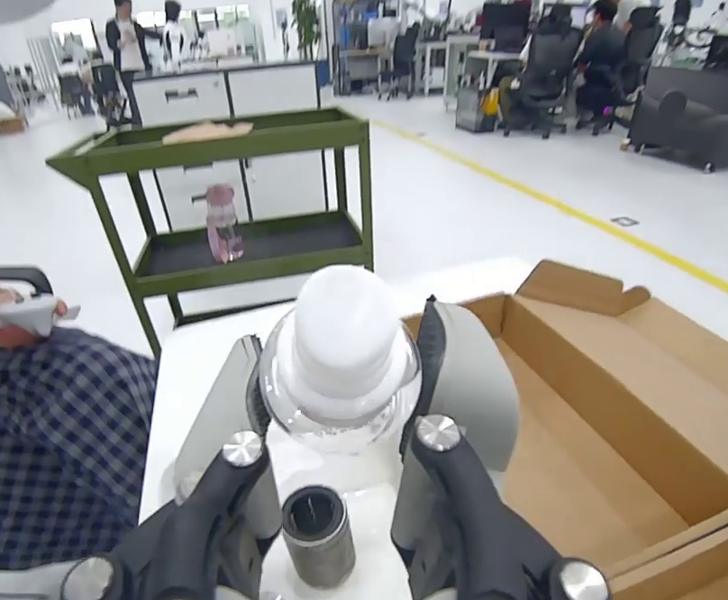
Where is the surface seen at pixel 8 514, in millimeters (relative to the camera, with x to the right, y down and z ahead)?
(-452, 269, 493)

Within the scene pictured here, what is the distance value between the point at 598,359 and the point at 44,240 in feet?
9.750

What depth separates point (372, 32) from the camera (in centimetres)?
557.3

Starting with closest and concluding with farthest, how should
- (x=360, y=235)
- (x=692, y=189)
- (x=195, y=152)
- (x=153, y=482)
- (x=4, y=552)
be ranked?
1. (x=153, y=482)
2. (x=4, y=552)
3. (x=195, y=152)
4. (x=360, y=235)
5. (x=692, y=189)

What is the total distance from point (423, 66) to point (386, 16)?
75.0 centimetres

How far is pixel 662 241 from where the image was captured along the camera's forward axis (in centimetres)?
200.6

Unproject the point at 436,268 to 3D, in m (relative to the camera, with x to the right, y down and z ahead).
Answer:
(0.311, -0.148, 1.961)

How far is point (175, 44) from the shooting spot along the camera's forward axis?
4.839 meters

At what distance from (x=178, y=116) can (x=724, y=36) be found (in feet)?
10.856

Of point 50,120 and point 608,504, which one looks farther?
point 50,120

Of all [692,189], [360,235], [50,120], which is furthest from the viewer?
[50,120]

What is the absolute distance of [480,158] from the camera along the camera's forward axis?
346.3cm

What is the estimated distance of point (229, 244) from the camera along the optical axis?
1271 mm

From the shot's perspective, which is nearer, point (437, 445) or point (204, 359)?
point (437, 445)

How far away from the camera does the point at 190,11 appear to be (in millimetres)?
5218

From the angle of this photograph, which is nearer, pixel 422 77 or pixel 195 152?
pixel 195 152

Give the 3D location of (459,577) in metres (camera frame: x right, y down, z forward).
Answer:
(0.015, 0.043, 0.062)

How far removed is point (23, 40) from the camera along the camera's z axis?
16.066 feet

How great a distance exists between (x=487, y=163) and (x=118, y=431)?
328.9 centimetres

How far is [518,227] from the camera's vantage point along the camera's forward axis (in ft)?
7.421

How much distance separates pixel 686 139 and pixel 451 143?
68.81 inches

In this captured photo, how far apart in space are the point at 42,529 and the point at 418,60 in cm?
621.8

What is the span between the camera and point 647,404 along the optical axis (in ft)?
1.178
